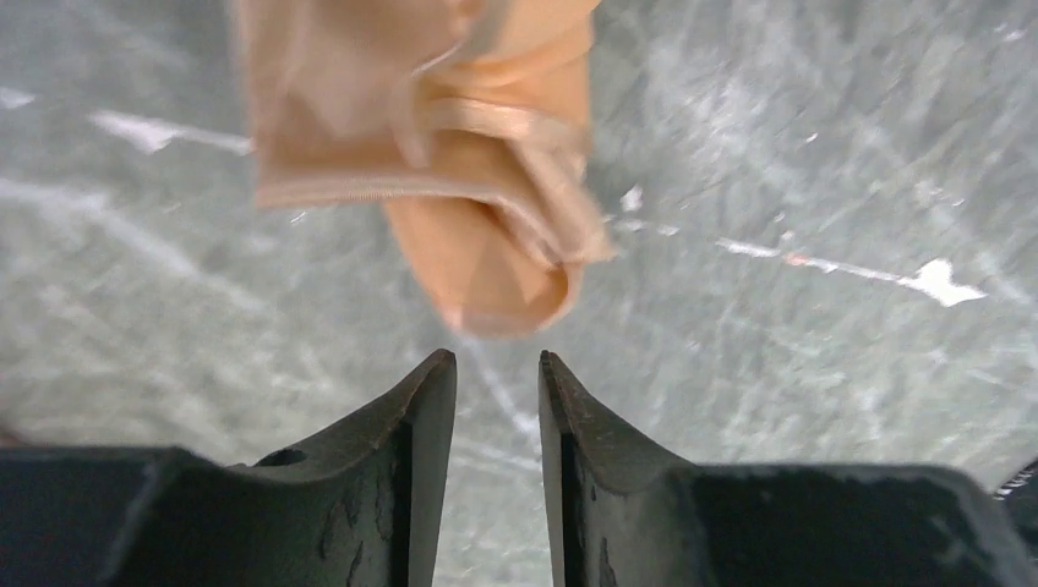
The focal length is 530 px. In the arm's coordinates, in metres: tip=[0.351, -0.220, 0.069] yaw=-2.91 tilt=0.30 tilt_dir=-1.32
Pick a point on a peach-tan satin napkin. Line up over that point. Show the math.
Peach-tan satin napkin: at (420, 109)
Spot straight below the gripper: (497, 337)
Gap right in the image ≈ -0.019 m
Gap up in the image ≈ 0.063 m
Image right, in the arm's axes = (cos(yaw), sin(yaw)) = (cos(-2.91), sin(-2.91)) = (-0.973, -0.230)
Image up, in the arm's axes = (-sin(yaw), cos(yaw)) = (0.230, -0.973)
Move = gap right × image right + gap up × image up = -0.019 × (-0.973, -0.230) + 0.063 × (0.230, -0.973) = (0.033, -0.057) m
New position = tip + move = (0.351, -0.220) + (0.033, -0.057) = (0.384, -0.277) m
Distance to move = √(0.033² + (-0.057)²) = 0.066 m
Already lined up (within 0.02 m)? 0.066 ≥ 0.02, so no
